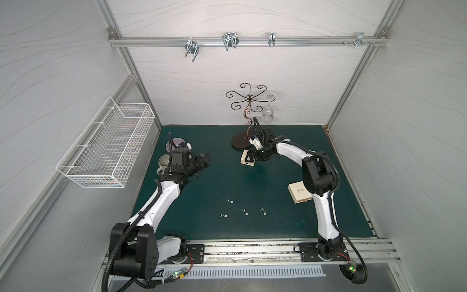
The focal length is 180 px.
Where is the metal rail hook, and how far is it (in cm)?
(271, 40), 80.8 cm
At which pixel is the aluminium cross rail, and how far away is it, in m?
(243, 41), 0.809 m
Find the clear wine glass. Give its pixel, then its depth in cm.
(268, 113), 98.3 cm
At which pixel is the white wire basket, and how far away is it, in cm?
(127, 128), 78.3 cm
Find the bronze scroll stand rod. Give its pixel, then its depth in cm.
(250, 125), 108.4 cm
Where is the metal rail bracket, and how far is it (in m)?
(360, 39), 0.787 m
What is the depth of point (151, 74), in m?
0.971
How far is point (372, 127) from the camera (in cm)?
87.8
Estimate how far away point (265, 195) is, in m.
0.919
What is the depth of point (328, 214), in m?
0.628
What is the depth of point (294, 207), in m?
0.899
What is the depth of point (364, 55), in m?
0.896
